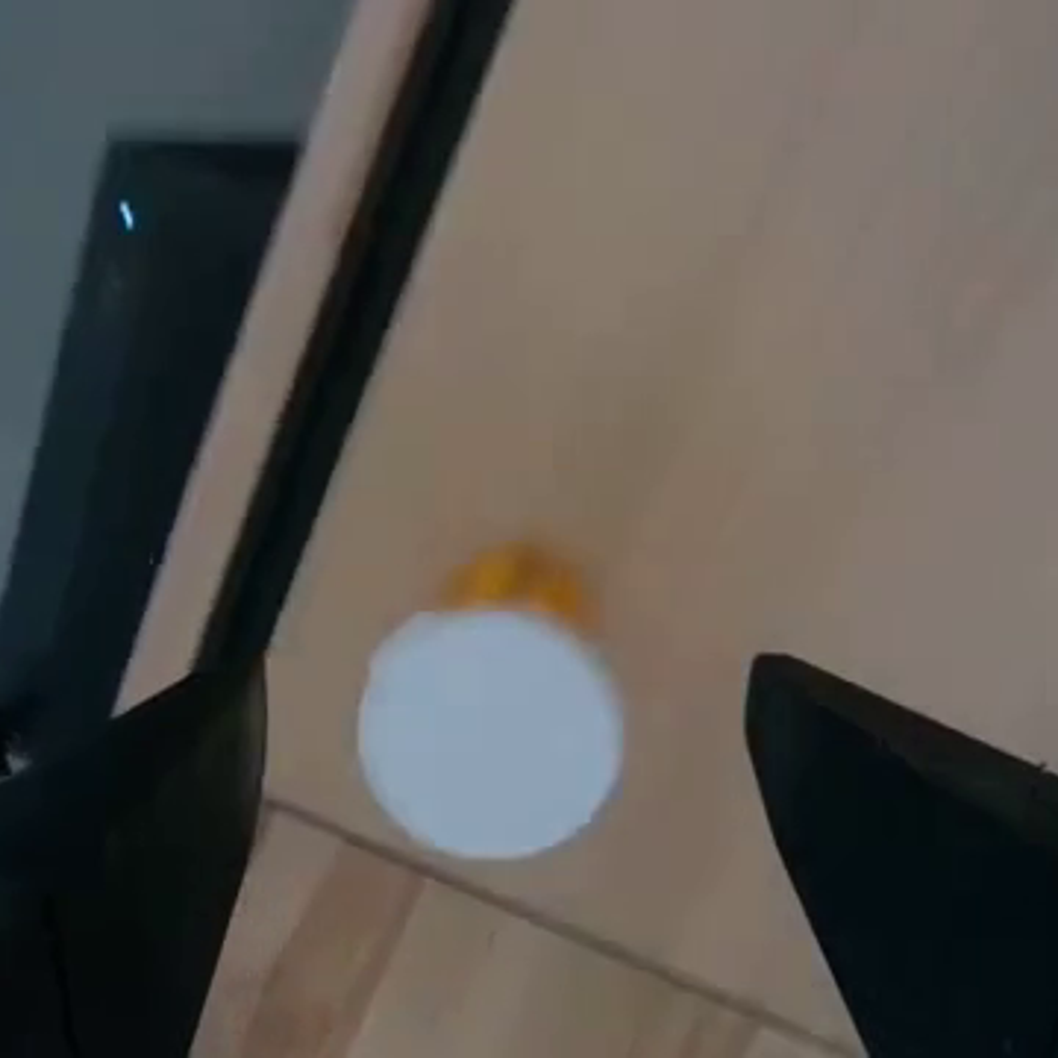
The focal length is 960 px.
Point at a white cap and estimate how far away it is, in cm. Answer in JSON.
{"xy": [489, 718], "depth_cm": 16.0}
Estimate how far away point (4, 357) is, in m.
1.040
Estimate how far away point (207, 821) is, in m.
0.084
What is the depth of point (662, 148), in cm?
19.7
